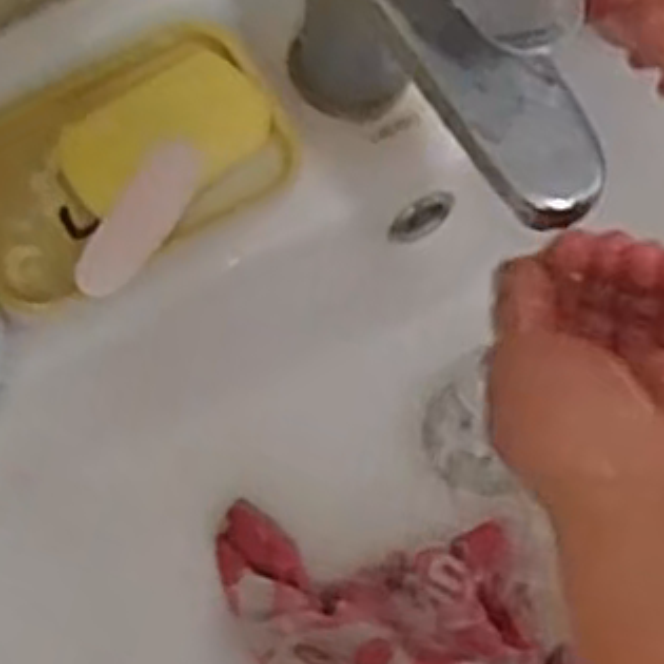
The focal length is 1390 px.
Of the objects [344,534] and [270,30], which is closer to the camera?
[270,30]

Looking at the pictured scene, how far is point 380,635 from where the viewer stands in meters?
0.616

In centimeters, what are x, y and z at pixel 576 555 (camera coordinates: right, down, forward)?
(7.0, 6.4, 40.1)

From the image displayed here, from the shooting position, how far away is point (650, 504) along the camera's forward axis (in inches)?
15.99

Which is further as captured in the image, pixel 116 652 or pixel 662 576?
pixel 116 652

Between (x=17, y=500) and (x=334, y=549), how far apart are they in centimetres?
15.9

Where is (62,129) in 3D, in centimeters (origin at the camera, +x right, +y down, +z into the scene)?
(-10.5, -7.8, 54.3)

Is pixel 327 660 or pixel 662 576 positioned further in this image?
pixel 327 660

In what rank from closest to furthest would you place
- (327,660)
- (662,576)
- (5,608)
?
(662,576), (5,608), (327,660)

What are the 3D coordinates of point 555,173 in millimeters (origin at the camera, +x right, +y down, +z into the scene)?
(71, -50, 451)

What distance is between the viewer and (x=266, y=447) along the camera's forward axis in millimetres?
653

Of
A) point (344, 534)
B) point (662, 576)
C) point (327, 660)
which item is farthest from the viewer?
point (344, 534)

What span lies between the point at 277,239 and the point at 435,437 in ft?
0.447

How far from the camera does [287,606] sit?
24.05 inches

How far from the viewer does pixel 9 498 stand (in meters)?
0.579

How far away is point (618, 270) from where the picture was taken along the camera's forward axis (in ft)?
1.550

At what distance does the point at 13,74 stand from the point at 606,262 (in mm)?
243

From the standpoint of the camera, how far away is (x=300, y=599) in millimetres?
614

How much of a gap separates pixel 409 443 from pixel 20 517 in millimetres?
194

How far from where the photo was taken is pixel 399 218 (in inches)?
23.36

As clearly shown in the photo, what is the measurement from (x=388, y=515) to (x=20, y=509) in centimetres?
18.3

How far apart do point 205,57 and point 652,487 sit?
0.256 m

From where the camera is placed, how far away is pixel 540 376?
1.420ft
